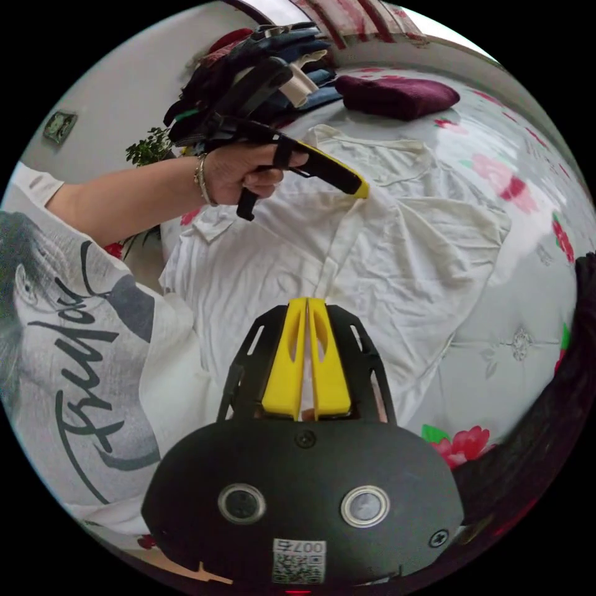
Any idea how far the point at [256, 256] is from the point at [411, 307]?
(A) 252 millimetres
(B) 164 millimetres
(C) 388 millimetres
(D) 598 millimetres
A

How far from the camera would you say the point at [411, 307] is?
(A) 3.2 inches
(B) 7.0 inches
B

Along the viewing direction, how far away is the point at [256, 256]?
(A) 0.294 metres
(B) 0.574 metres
A

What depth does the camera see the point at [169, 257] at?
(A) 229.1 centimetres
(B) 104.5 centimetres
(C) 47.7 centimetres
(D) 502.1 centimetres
C

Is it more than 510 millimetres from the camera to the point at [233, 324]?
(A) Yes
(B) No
B

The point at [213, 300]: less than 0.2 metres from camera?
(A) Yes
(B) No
B

